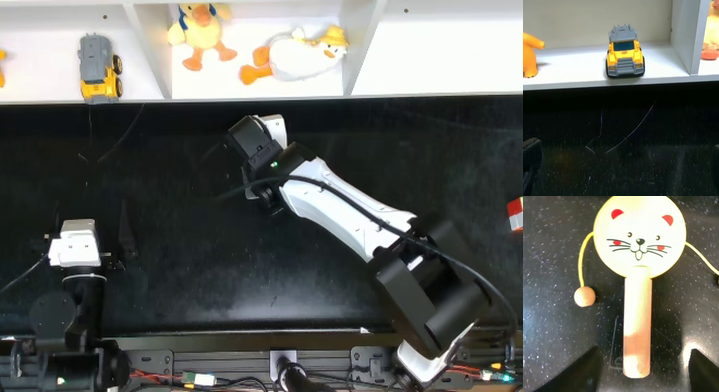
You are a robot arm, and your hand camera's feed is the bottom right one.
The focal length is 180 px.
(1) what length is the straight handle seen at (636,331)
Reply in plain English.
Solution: Based on the photo, the length of the straight handle seen at (636,331) is estimated at 5.5 cm.
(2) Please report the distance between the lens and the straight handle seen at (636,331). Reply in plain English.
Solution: Relative to the camera, the straight handle seen at (636,331) sits at a depth of 8.5 cm.
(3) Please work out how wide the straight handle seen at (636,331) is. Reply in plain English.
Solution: Edge to edge, the straight handle seen at (636,331) spans 1.3 cm.
